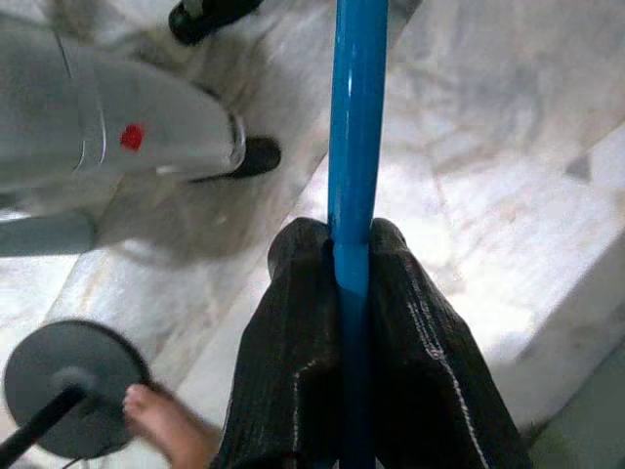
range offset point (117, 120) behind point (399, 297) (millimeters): 161
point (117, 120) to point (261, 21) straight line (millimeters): 516
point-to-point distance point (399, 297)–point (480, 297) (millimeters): 743
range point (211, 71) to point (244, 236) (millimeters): 291
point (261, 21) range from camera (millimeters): 660
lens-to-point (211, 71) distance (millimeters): 680
